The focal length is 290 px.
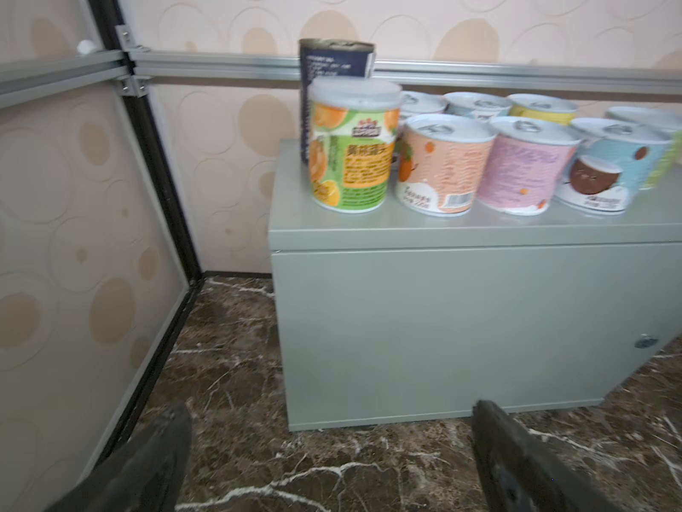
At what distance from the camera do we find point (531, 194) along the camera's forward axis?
10.08 inches

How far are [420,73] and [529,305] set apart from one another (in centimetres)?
36.3

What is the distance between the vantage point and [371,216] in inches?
9.77

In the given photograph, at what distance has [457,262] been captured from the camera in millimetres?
270

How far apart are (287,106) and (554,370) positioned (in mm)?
574

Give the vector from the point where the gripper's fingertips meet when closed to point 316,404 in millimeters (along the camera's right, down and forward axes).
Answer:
(-32, 144, 308)

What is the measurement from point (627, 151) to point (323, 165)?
0.255 m

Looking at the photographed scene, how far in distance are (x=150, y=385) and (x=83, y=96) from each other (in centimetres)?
43.4

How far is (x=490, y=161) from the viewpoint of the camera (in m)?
0.261

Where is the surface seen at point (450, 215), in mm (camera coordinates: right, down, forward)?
(95, -33, 255)

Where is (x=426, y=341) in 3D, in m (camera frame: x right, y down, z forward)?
(0.098, 0.093, 0.338)

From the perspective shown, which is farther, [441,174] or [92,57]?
[92,57]

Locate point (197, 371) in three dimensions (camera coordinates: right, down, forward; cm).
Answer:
(-25.6, 19.2, 50.2)

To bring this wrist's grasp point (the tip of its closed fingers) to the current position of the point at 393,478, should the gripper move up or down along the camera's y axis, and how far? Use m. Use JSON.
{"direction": "down", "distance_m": 0.244}

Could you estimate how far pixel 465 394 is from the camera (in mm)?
430

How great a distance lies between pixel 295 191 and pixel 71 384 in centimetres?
42.1

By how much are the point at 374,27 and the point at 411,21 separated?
5.5cm

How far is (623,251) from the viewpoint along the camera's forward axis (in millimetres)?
289

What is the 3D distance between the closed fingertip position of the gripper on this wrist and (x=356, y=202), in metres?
0.177

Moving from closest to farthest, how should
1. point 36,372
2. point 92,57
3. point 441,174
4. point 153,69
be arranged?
1. point 441,174
2. point 36,372
3. point 92,57
4. point 153,69

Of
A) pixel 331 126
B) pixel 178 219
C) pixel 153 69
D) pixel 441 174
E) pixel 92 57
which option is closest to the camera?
pixel 331 126

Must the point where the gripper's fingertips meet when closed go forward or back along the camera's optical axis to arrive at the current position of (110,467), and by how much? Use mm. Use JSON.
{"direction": "back", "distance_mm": 30}

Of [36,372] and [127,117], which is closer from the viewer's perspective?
[36,372]

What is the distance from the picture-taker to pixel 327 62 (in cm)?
25.3

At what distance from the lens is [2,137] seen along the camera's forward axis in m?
0.294

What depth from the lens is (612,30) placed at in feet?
1.498

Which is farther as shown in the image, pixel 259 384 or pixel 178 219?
pixel 178 219
